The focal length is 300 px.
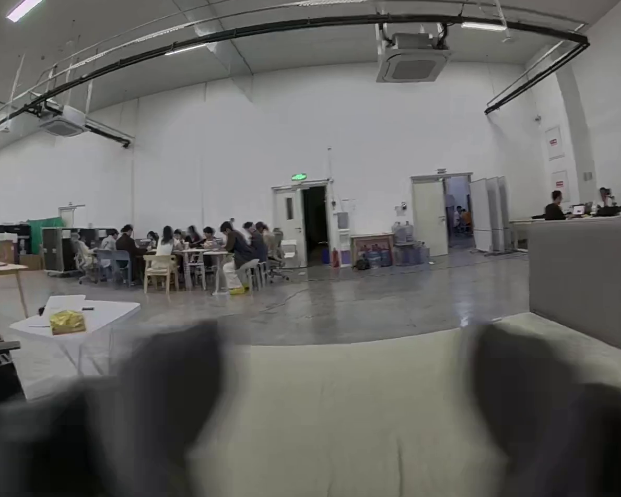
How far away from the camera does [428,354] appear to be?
1197mm

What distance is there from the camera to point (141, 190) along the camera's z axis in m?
7.833

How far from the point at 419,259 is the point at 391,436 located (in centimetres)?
621.7

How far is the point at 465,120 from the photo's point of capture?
22.423 ft

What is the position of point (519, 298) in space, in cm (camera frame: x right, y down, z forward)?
(246.5, 71.6, 298.1)

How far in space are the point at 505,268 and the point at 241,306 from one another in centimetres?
453.9

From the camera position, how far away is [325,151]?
730.9 cm

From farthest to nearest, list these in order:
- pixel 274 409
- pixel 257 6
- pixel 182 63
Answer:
pixel 182 63 → pixel 257 6 → pixel 274 409

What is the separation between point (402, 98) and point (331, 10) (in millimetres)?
3342

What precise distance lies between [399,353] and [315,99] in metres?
7.404

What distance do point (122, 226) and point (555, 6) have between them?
41.577 ft

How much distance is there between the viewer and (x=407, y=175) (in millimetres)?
7167

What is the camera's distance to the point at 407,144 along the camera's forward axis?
23.273ft

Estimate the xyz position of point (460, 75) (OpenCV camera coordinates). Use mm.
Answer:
(4235, -4838, 6686)

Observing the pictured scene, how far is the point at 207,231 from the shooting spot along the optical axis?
644.5 cm

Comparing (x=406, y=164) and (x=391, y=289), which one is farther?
(x=406, y=164)

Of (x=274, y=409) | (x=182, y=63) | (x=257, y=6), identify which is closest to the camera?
(x=274, y=409)

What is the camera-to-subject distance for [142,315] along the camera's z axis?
3.730 m

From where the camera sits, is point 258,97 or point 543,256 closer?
point 543,256

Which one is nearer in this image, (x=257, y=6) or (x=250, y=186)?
(x=257, y=6)

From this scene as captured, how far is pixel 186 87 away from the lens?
24.500ft

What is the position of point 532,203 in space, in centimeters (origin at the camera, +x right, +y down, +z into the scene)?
(628.4, -102.8, 676.4)

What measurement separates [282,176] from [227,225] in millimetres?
2909
